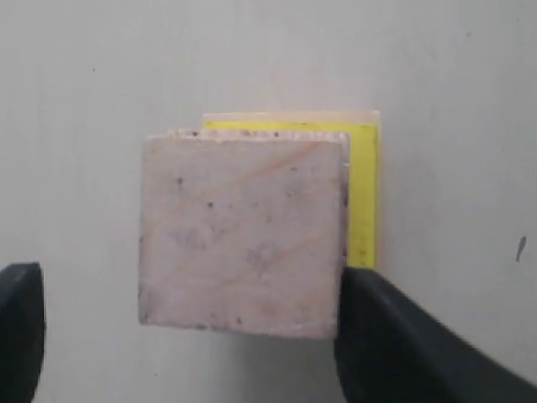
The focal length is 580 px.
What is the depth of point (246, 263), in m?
0.116
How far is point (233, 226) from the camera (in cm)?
11.6
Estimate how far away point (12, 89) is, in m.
0.387
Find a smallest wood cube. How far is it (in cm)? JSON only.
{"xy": [244, 220], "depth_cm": 11.6}
